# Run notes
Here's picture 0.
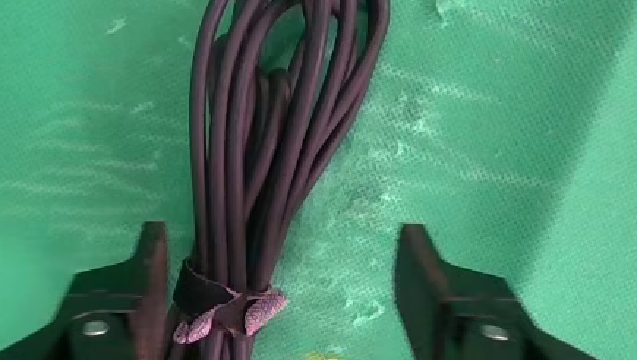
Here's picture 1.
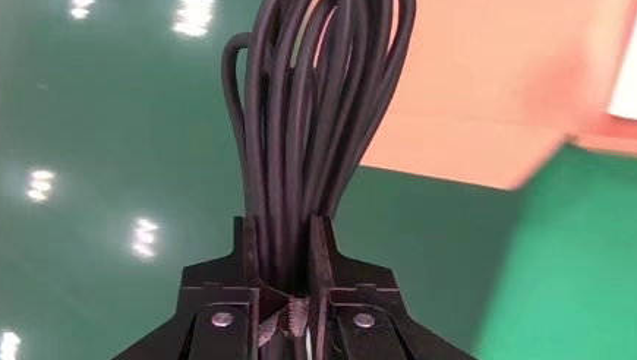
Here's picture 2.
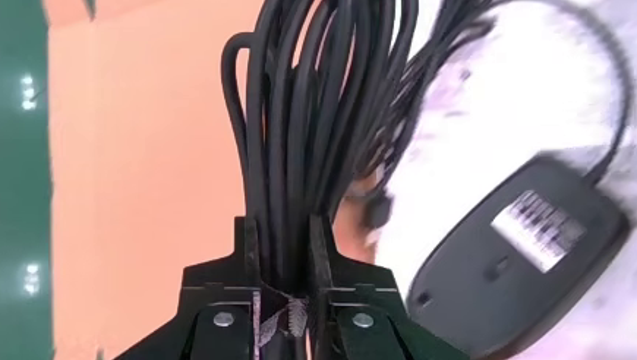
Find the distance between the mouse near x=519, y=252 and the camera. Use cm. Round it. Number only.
28

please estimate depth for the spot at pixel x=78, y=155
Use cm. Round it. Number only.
43

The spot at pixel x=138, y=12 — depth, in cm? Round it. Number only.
39

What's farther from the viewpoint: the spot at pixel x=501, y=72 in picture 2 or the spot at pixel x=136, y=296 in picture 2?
spot at pixel x=136, y=296 in picture 2

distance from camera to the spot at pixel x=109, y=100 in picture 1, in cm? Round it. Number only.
80

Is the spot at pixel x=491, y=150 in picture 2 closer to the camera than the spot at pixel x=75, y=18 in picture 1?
yes

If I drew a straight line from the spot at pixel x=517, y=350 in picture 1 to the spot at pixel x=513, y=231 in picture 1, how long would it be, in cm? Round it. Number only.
8

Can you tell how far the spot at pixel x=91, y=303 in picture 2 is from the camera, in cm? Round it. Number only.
42

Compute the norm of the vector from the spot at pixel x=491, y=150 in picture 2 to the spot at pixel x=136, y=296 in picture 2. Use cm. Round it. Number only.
23

